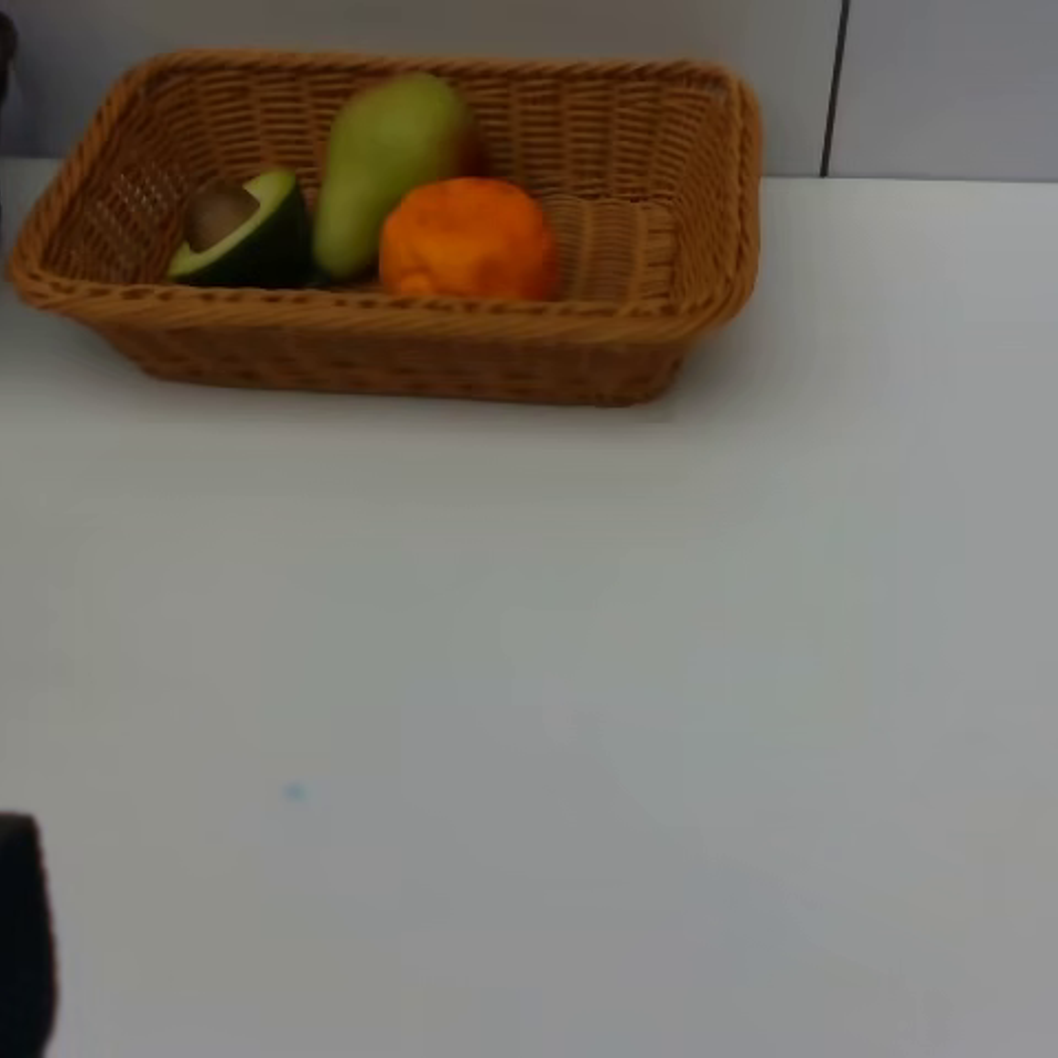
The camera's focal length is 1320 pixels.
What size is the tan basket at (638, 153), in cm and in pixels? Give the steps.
True size ≈ 29.4 cm
Edge pixels: (30, 218), (757, 236)
Size in pixels = √((757 − 30)² + (236 − 218)²) = 727 px
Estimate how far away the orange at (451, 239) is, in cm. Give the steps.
True size ≈ 7.1 cm
Edge pixels: (382, 239), (554, 239)
Size in pixels = 554 − 382 = 172 px
Distance from the camera = focal length × true size / size in pixels = 1320 × 7.1 / 172 = 54.5 cm
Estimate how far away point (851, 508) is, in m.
0.519
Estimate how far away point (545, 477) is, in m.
0.535
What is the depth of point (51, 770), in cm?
44.4
